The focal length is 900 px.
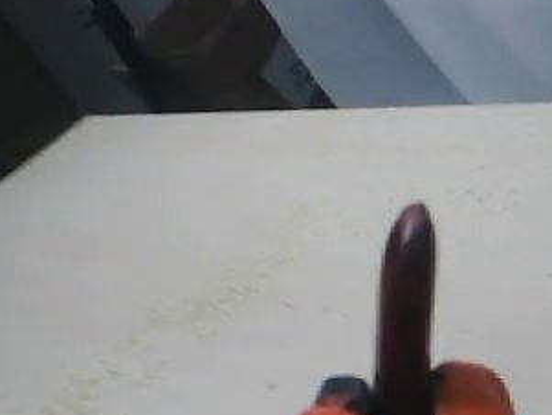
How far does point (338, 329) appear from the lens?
0.437 m

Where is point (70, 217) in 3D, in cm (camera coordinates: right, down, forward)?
(-15.5, 0.8, 71.8)

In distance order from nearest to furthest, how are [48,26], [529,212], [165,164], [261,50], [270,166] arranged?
[529,212] → [270,166] → [165,164] → [261,50] → [48,26]

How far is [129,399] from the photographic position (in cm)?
47.6

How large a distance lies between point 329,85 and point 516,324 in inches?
18.68

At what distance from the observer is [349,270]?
473 mm

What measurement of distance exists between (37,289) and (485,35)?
15.02 inches

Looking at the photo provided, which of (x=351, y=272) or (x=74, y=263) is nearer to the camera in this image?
(x=351, y=272)

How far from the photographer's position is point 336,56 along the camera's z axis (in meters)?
0.815

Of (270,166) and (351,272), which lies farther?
(270,166)

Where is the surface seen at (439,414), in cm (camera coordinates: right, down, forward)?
(1.8, 2.3, 10.0)

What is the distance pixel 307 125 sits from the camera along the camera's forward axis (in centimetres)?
64.9

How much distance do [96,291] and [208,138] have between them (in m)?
0.175

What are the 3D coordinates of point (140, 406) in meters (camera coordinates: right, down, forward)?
(-0.067, 0.099, 0.466)

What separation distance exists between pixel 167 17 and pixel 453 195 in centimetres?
63.8

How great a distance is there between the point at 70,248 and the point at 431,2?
34.3 centimetres

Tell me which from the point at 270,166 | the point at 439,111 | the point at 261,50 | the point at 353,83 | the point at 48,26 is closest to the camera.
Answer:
the point at 439,111

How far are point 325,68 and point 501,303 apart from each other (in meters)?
0.459

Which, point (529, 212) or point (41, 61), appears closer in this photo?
point (529, 212)

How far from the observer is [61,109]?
1822 mm

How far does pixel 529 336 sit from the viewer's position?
36.8 centimetres

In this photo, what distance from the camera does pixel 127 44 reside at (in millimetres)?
954

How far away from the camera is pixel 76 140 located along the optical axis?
0.868 m
